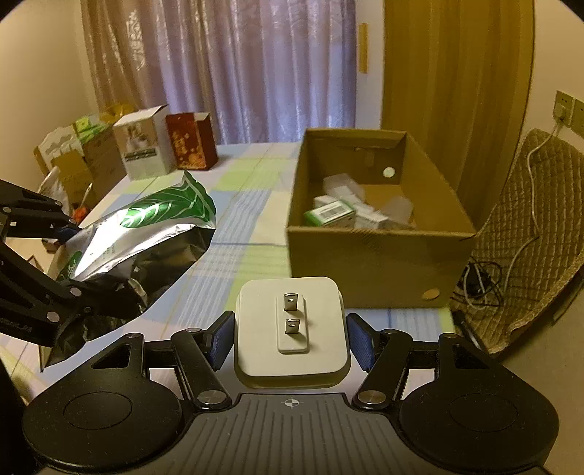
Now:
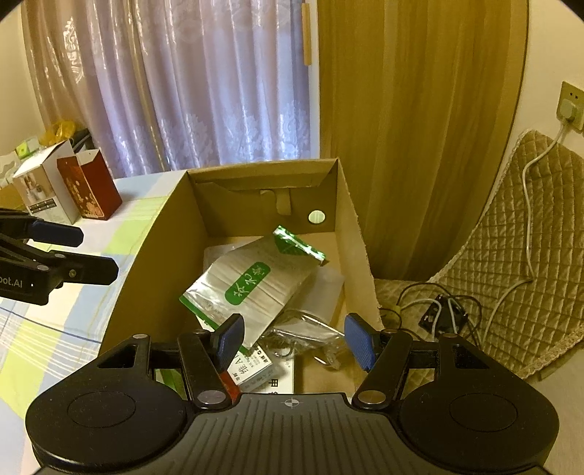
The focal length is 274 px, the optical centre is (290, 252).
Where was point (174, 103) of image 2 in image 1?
[233, 98]
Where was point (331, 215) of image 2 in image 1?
[399, 172]
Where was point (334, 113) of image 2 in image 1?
[392, 109]
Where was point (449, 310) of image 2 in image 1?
[476, 272]
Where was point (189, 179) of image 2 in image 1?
[307, 135]
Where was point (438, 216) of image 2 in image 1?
[465, 198]
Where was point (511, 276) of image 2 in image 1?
[523, 237]
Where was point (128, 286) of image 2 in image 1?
[296, 173]
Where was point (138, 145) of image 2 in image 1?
hidden
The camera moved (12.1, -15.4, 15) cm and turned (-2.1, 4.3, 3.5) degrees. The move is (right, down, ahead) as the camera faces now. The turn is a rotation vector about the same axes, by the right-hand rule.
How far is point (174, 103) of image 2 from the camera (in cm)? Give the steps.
Same point in image 1: (233, 98)
Lens distortion: too large to triangulate
Depth by eye ≈ 123.3 cm
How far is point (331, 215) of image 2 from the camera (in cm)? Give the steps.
Same point in image 1: (399, 172)
Lens distortion: too large to triangulate
Depth by eye ≈ 40.3 cm
